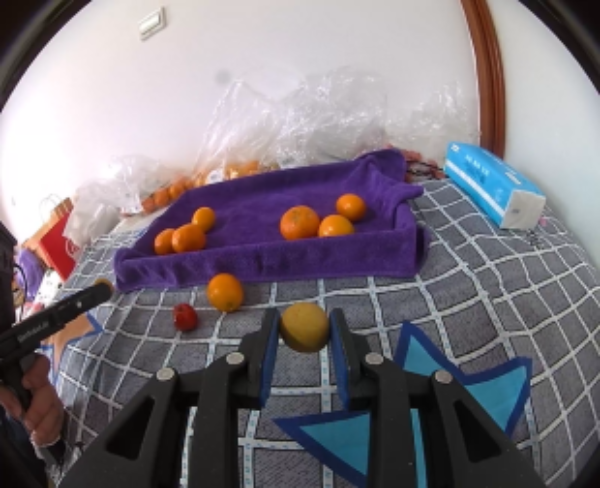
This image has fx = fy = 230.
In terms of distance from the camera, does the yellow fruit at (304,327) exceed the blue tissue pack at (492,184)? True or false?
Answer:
False.
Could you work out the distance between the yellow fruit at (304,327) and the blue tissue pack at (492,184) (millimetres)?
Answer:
272
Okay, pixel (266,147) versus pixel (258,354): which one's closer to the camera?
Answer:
pixel (258,354)
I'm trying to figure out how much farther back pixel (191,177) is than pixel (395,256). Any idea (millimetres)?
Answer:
279
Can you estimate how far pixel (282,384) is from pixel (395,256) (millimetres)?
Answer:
130
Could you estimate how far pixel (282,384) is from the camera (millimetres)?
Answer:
131
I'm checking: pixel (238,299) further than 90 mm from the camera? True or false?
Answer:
True.
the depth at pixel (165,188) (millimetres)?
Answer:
450
